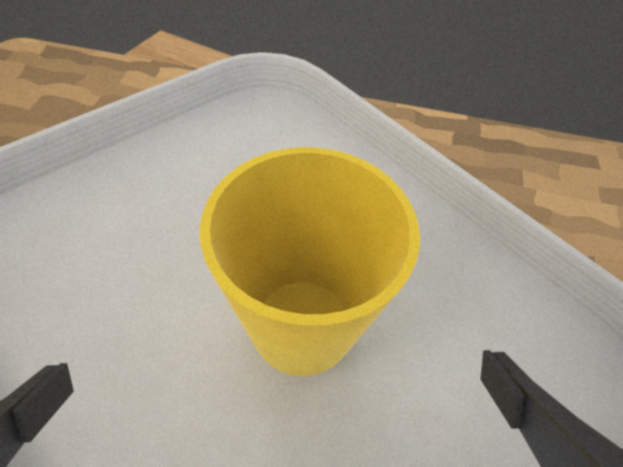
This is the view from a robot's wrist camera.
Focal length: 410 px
Tell me which of the cup at (x=308, y=252) and the spot at (x=523, y=71) sits nearer to the lens.
the cup at (x=308, y=252)

What depth does the camera see the tray at (x=185, y=348) at? No need to be exact.
177mm

Which one is more distant from the lens: the spot at (x=137, y=158) or the spot at (x=472, y=379)?
the spot at (x=137, y=158)

